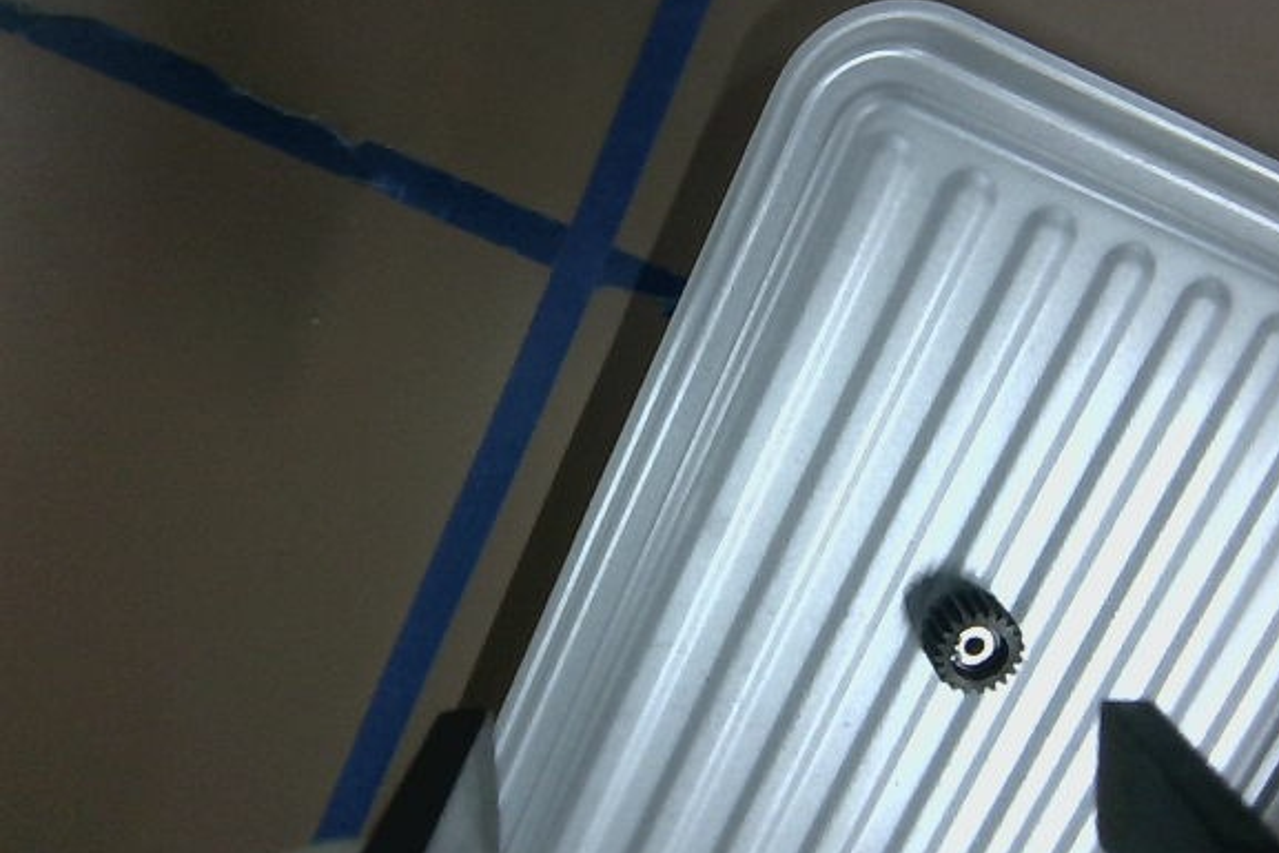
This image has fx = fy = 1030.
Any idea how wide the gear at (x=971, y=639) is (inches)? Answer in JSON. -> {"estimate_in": 0.9}
